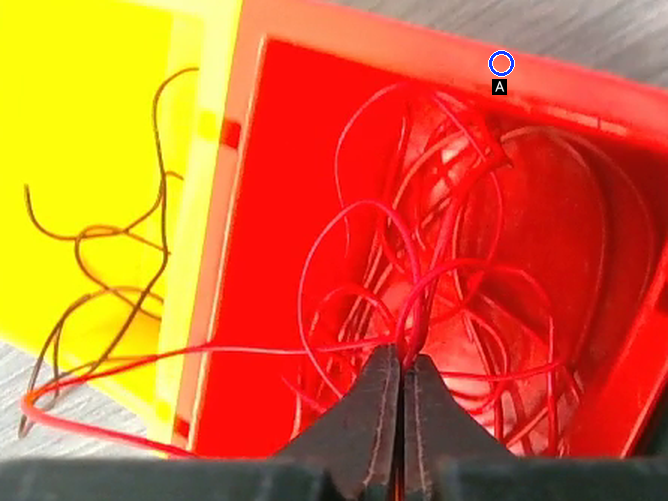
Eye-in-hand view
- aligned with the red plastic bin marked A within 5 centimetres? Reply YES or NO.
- NO.
